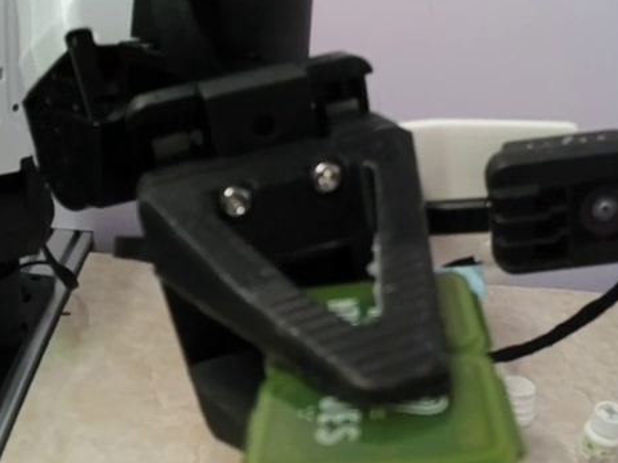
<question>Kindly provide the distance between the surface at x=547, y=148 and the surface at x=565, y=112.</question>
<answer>23.4 in</answer>
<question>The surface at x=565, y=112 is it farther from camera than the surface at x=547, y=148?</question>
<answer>yes</answer>
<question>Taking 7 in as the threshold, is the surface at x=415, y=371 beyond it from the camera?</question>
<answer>no</answer>
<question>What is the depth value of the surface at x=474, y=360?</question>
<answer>4.3 in</answer>
